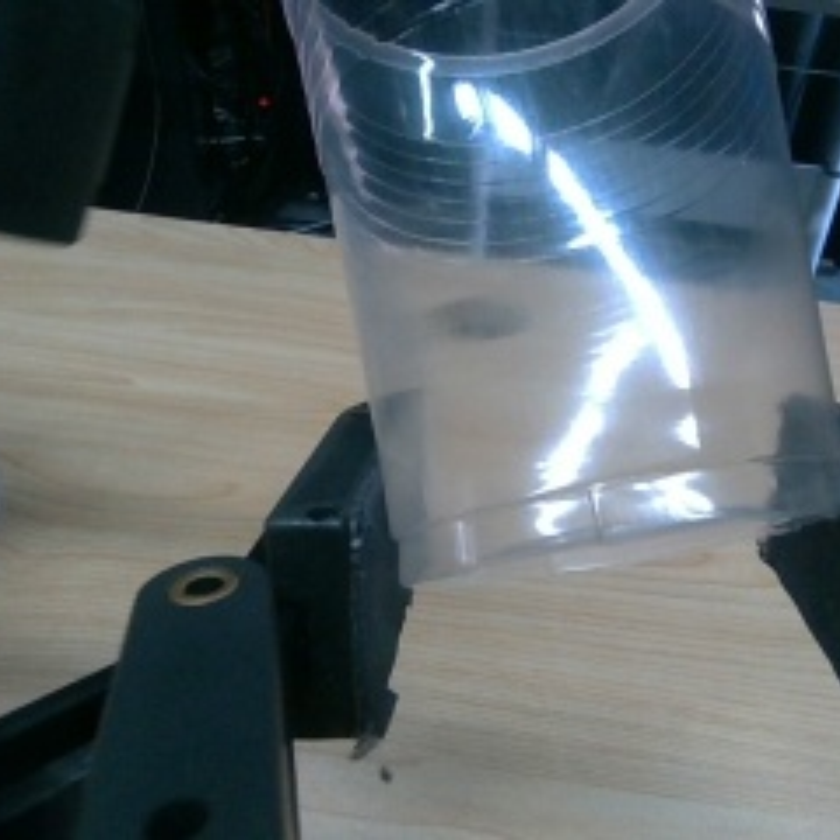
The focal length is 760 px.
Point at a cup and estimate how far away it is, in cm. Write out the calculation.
Position in the image: (554, 134)
Endpoints: (350, 300), (798, 219)
Span in the image = √((798 − 350)² + (300 − 219)²) = 455 px
Physical span ≈ 4.8 cm
Depth = focal length × physical span ÷ span in the image = 760 × 4.8 ÷ 455 = 8.0 cm
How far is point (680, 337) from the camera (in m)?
0.075
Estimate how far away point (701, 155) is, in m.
0.075
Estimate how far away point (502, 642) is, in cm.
23.4
